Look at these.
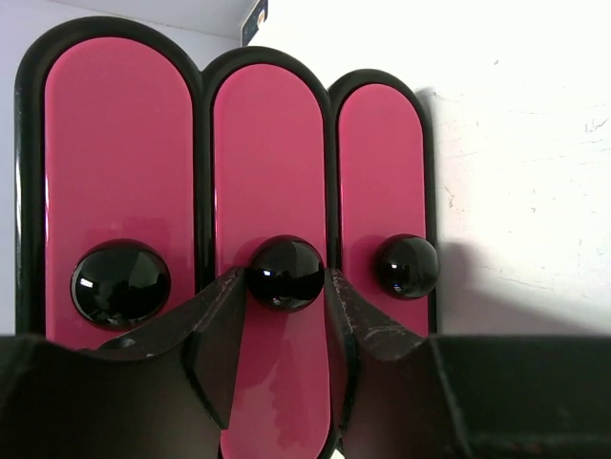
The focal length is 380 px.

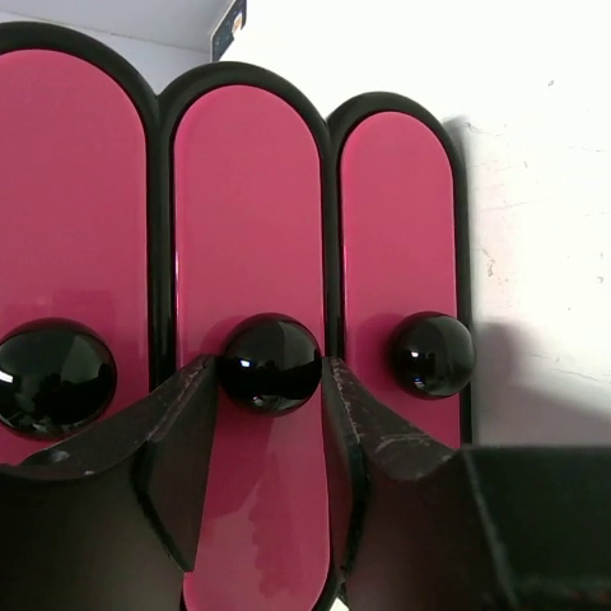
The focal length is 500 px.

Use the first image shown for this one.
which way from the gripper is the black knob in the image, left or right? Left
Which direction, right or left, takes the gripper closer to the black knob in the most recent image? Left
